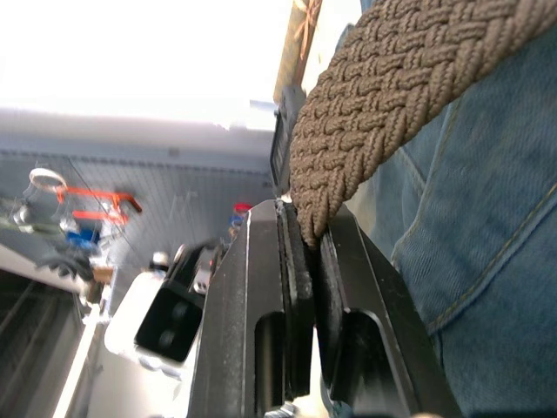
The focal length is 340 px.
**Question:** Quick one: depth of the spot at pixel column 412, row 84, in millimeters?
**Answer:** ~68 mm

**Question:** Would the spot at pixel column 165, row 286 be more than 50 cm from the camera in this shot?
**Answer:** No

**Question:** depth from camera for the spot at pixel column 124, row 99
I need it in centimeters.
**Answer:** ~81.1 cm

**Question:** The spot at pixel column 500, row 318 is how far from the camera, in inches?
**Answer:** ~4.6 in

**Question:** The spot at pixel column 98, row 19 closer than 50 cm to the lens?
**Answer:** No

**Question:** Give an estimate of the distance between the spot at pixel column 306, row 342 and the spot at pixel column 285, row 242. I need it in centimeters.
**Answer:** ~2.0 cm

